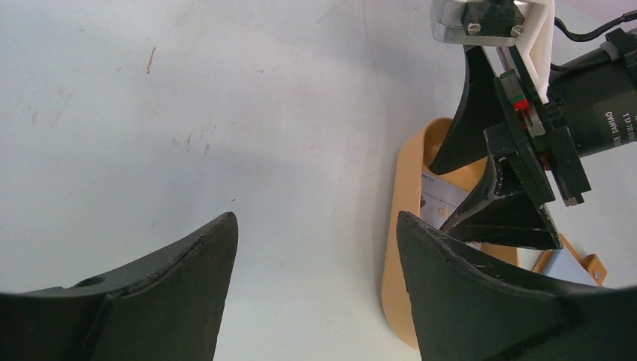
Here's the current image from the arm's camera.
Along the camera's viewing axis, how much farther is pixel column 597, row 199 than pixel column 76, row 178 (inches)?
8.1
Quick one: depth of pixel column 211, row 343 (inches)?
4.5
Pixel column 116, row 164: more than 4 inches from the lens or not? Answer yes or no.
Yes.
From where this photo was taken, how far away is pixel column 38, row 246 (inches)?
7.0
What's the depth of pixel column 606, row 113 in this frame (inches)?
6.6
